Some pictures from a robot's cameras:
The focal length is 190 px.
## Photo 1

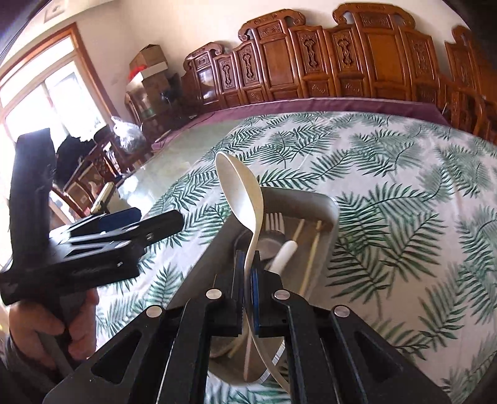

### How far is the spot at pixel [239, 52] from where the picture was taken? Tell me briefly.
Roughly 42.2 inches.

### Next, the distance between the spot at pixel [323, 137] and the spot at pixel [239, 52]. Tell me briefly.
Approximately 49.0 inches.

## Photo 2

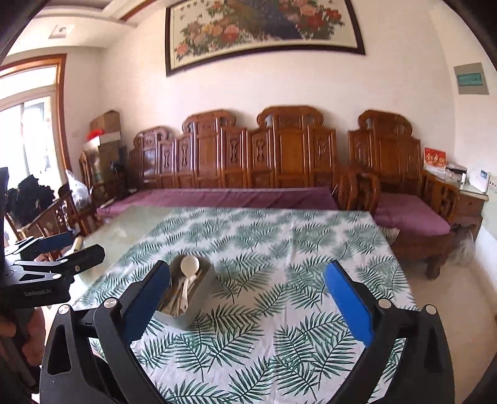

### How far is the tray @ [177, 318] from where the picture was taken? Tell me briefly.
13.1 inches from the camera.

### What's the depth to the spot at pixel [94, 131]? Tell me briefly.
60.2 inches or so.

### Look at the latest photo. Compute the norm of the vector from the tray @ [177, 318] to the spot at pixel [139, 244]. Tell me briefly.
Approximately 18.3 inches.

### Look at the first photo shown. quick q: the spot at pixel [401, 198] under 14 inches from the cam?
Yes

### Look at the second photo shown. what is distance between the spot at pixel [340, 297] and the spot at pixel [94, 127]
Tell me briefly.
Close to 104.7 inches.

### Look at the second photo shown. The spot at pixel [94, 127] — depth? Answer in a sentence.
I'd estimate 63.4 inches.

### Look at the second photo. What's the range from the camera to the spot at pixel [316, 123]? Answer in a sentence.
The spot at pixel [316, 123] sits about 50.1 inches away.

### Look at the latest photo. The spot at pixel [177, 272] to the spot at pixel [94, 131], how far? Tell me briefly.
roughly 84.4 inches

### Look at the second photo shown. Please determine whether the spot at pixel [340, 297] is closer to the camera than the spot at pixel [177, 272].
Yes

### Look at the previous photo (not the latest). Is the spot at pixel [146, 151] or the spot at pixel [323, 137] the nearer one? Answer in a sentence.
The spot at pixel [323, 137] is nearer the lens.

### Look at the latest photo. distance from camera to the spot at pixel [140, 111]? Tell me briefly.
Roughly 65.3 inches.

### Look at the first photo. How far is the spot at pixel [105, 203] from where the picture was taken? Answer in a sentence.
That's 18.7 inches.

